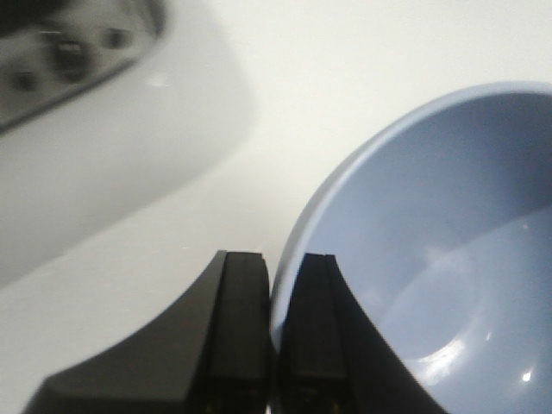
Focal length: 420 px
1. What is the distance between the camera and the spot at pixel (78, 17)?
about 25.3 cm
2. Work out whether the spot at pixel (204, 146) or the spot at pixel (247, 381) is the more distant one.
the spot at pixel (204, 146)
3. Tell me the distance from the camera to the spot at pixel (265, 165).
about 31.5 cm
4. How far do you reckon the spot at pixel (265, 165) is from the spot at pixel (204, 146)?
about 4.7 cm
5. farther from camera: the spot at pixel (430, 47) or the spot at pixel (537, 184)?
the spot at pixel (430, 47)
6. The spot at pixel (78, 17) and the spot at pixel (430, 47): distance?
about 26.0 cm
